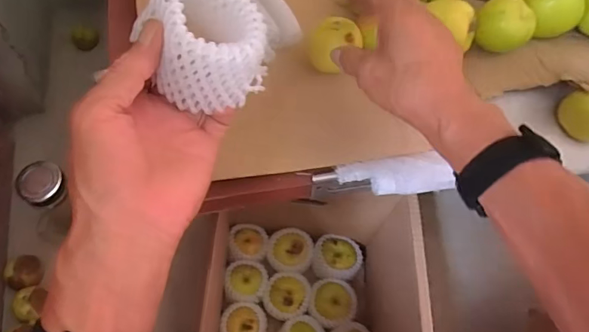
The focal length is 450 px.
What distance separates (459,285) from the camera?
32.00 inches

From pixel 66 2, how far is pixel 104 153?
41.85 inches

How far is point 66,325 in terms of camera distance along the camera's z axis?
224mm

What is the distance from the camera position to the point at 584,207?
0.279 meters

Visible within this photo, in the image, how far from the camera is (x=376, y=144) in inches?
18.35

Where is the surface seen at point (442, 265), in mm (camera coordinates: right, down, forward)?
(253, 174, 833)

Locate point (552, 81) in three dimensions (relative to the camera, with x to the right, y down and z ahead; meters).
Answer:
(0.258, -0.087, 0.499)

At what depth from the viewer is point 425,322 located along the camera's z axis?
1.847ft

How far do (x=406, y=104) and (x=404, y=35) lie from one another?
5.6 centimetres

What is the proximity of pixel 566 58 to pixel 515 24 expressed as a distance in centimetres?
6.7

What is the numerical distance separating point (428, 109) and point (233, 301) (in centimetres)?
52.1

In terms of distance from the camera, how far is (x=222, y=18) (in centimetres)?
27.6

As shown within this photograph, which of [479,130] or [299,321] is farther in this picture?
[299,321]

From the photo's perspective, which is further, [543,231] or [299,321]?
[299,321]

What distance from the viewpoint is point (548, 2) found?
524 millimetres

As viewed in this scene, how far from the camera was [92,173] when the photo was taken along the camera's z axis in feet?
0.743

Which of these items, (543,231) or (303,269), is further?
(303,269)

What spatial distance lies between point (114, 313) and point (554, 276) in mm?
253

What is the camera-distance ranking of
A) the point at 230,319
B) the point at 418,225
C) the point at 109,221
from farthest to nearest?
1. the point at 230,319
2. the point at 418,225
3. the point at 109,221

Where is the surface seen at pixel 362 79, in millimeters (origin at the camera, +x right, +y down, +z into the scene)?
(54, -72, 383)

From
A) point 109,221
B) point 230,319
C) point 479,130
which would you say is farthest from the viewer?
point 230,319

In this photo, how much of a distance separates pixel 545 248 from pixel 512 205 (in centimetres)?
3.0

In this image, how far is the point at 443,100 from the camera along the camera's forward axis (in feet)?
1.097
